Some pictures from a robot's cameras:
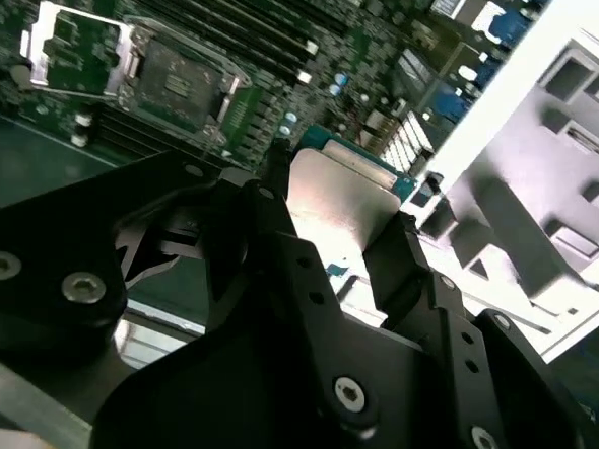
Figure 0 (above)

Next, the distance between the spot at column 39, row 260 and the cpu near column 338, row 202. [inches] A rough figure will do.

4

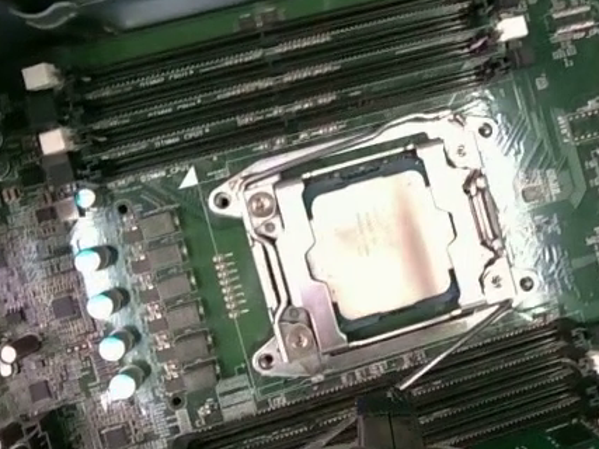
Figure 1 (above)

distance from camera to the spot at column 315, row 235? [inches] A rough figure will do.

7

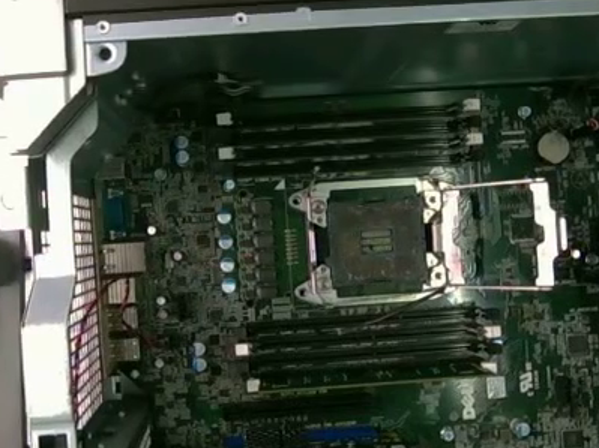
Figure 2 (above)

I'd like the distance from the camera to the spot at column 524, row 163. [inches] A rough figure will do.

15

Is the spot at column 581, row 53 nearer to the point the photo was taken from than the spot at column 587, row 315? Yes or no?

yes

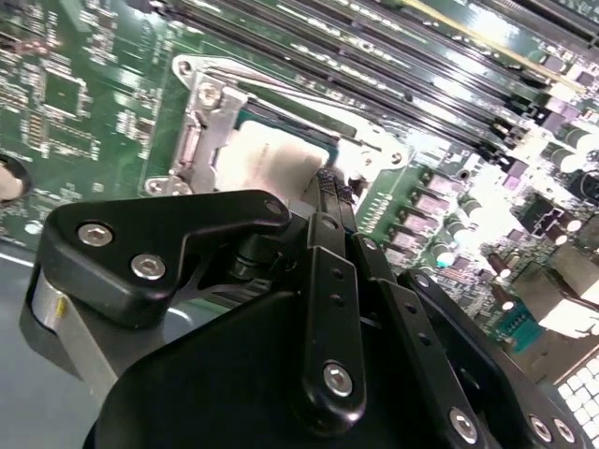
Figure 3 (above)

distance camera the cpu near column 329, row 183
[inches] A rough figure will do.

6

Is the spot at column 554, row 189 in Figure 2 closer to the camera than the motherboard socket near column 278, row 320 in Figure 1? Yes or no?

no

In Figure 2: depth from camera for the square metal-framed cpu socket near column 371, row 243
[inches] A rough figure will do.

14

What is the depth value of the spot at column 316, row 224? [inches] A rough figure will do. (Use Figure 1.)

7

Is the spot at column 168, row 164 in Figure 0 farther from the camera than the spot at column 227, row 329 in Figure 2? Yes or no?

no

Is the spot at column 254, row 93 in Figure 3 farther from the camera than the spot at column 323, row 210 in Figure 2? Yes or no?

no

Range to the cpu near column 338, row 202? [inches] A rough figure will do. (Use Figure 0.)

6

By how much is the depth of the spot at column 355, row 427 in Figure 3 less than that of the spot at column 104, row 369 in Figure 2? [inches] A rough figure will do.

10

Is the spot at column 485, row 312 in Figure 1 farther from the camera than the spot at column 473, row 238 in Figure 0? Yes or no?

no

